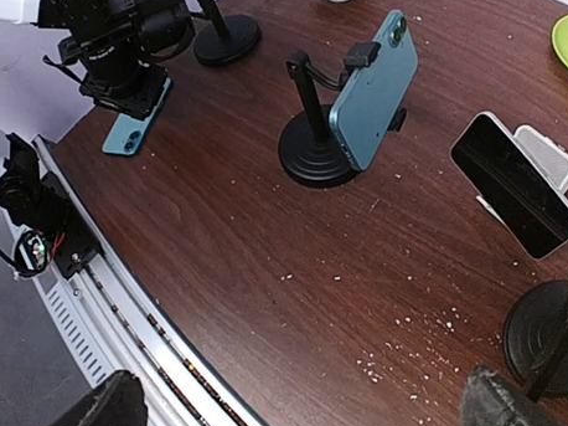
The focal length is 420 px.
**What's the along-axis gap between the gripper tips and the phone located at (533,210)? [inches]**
9.6 inches.

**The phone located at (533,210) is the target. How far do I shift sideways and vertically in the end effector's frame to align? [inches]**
Right by 8.7 inches; down by 3.4 inches.

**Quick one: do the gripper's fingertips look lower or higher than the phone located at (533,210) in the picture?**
Lower.

